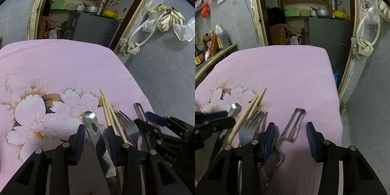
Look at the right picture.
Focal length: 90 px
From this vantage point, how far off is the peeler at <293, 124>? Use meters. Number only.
0.125
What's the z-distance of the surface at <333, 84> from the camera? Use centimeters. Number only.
17.9
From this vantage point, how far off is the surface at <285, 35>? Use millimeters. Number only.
1280
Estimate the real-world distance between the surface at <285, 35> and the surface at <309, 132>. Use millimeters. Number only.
1602
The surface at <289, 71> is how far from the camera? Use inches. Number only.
8.1
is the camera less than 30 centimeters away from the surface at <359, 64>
no
